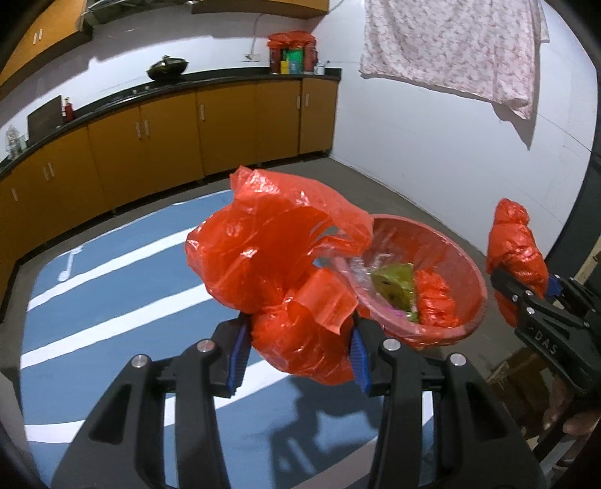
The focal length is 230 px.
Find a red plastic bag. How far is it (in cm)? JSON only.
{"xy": [435, 302], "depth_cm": 32.9}
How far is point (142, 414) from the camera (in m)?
0.040
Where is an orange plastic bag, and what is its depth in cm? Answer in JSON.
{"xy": [253, 253], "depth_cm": 8.4}
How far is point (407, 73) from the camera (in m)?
1.052
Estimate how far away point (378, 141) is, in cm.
154.8
